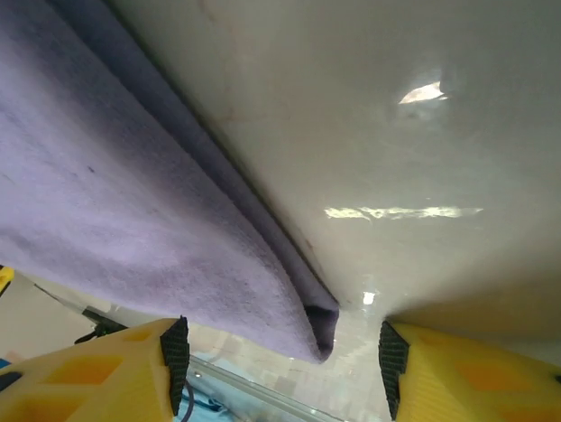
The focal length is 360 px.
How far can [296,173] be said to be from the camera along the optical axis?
0.212 feet

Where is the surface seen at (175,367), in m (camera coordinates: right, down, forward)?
(-0.025, 0.037, 0.084)

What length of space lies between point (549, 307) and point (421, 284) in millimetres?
22

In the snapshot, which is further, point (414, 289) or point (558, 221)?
point (414, 289)

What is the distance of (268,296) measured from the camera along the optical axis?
99 millimetres

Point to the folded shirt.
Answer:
(129, 219)

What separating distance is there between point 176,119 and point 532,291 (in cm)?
7.0

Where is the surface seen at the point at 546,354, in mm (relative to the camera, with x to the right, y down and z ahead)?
(55, 30, 73)

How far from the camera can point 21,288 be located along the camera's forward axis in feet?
2.161

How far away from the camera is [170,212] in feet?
0.277

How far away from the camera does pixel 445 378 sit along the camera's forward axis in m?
0.062

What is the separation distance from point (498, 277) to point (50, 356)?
0.085 m

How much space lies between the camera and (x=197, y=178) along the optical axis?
0.250 feet

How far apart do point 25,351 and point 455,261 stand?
2.707ft

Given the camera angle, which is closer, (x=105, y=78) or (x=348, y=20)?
(x=348, y=20)

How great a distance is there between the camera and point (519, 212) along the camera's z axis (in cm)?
4.9

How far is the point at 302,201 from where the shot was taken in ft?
0.231

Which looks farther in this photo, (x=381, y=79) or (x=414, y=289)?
(x=414, y=289)
